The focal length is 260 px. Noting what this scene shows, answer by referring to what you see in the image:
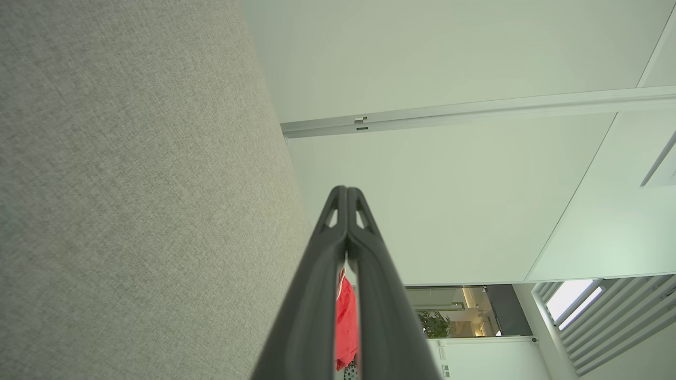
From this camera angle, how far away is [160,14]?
0.168m

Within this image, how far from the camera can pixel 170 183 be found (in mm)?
172

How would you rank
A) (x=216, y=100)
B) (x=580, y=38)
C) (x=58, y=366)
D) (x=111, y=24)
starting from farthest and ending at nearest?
(x=580, y=38), (x=216, y=100), (x=111, y=24), (x=58, y=366)

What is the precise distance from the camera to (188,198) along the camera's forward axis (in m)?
0.186

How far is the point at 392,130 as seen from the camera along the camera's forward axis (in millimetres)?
751

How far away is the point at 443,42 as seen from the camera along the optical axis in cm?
58.8

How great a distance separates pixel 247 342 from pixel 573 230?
1193 millimetres

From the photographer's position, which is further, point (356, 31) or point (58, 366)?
point (356, 31)

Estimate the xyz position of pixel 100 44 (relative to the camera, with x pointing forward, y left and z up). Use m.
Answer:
(0.129, 0.125, 0.071)

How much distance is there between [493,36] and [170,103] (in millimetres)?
666

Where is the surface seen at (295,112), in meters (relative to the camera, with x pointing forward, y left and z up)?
(0.730, 0.117, 0.192)

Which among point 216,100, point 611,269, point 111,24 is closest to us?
point 111,24

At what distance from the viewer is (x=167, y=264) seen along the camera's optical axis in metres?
0.167

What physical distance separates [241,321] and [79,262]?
16.1cm

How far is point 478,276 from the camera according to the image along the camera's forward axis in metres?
1.156

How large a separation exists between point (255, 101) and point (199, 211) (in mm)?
157

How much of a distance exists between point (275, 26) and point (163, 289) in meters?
0.609

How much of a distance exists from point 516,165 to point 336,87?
1.939ft

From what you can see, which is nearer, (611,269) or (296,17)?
(296,17)

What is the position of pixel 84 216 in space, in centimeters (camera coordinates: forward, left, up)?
(12.1, 12.4, -1.8)

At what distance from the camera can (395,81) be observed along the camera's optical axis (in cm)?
65.6

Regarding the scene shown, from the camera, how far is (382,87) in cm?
66.8
